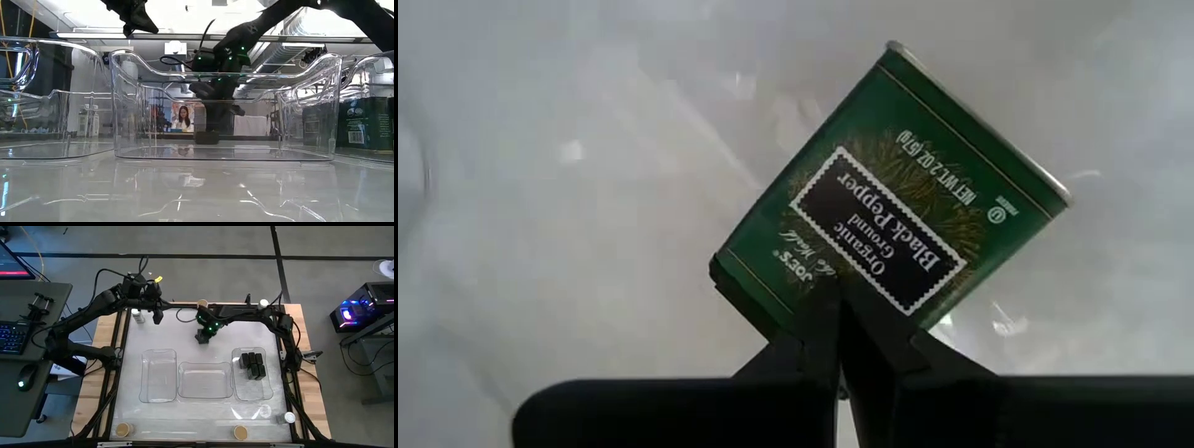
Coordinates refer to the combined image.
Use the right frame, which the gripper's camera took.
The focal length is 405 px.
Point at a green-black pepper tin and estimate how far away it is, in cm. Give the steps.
Pixel: (897, 213)
Edges: (795, 156), (959, 299)
Apparent size = sqrt((959 - 795)^2 + (299 - 156)^2) = 218 px
Real size: about 5.5 cm
Distance = focal length * real size / apparent size = 405 * 5.5 / 218 = 10.2 cm
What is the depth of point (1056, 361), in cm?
12.2
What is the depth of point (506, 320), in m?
0.174
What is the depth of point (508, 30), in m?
0.148
